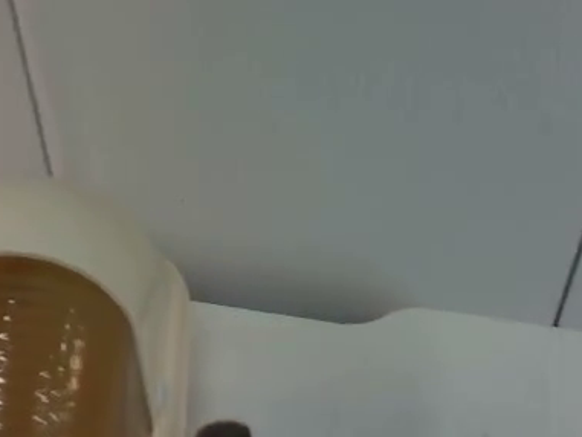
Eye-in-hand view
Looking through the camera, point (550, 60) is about 22.3 inches away.
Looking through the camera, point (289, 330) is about 28.8 inches away.
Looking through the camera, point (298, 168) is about 26.3 inches away.
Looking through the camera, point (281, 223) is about 28.0 inches away.
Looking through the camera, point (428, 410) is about 26.6 inches away.
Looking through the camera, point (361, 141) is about 25.2 inches away.
